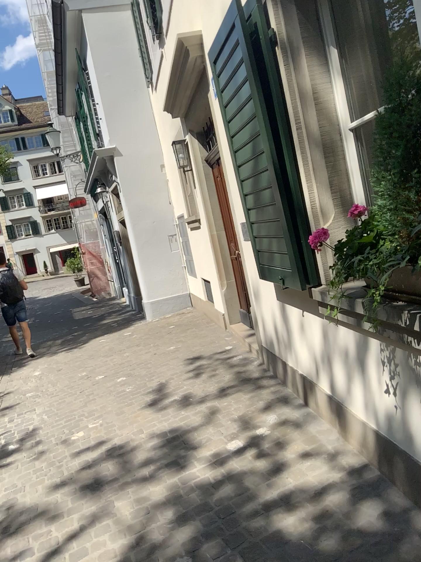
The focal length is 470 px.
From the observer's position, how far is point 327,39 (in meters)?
2.27

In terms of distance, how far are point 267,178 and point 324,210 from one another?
373 millimetres

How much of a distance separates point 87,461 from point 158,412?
27.8 inches

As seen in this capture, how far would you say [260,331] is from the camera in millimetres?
4129

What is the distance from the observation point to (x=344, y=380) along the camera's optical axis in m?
2.47

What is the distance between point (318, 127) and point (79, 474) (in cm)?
250

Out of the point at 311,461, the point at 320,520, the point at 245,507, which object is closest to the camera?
the point at 320,520

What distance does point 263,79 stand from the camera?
2.34m

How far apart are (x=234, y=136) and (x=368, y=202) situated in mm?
965

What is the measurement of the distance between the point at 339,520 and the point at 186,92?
3.80 m

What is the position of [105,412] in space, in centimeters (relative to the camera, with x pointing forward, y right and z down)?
(392, -89, 111)

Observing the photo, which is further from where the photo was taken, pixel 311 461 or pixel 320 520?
pixel 311 461

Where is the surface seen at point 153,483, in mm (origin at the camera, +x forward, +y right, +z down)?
(2650, -327, 1150)

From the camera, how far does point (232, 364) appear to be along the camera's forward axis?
4.35m

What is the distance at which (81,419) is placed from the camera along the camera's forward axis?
12.7ft

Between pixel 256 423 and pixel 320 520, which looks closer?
pixel 320 520

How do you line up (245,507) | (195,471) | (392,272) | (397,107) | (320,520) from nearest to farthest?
(397,107) → (392,272) → (320,520) → (245,507) → (195,471)

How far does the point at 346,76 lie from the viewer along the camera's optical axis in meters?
2.30

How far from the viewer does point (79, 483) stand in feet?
9.42

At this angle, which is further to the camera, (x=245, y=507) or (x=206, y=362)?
(x=206, y=362)

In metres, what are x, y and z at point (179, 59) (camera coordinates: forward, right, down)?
(4.23, -0.28, -1.98)

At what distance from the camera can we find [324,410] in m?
2.78

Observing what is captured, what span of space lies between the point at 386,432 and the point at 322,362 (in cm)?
71
